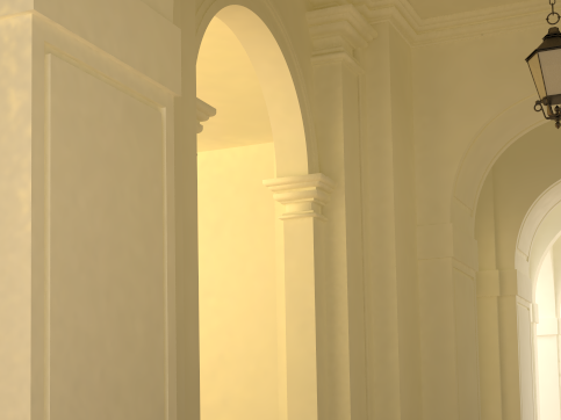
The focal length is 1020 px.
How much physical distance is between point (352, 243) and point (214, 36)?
3910 mm

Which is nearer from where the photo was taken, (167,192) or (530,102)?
(167,192)

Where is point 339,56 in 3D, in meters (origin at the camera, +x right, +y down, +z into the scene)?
(0.67, -1.72, 11.74)

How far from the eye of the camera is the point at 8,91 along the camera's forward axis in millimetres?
4983

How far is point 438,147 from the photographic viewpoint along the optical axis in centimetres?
1301

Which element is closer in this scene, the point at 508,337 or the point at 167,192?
the point at 167,192

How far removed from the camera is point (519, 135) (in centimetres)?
1397

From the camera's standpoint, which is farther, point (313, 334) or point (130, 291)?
point (313, 334)

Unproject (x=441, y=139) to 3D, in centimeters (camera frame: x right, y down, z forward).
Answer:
(203, -87, 1301)

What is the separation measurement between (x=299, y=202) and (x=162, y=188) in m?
5.38

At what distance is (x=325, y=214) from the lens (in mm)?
11528

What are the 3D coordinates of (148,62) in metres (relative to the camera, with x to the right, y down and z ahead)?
(-0.76, -0.84, 5.95)

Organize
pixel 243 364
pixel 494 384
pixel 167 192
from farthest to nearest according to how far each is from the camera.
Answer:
pixel 243 364 → pixel 494 384 → pixel 167 192

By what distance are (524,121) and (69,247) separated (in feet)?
31.5

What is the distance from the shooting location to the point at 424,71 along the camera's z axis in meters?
13.3

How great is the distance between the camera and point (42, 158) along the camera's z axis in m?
4.94

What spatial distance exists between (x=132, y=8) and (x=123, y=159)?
2.86 ft

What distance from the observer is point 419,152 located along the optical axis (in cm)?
1310

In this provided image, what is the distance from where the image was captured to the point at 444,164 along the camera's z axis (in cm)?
1294

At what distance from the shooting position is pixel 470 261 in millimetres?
13560

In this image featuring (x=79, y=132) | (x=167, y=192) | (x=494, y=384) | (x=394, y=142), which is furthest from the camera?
(x=494, y=384)

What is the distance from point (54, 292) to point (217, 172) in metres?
14.5

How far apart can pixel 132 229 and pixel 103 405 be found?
1022 mm
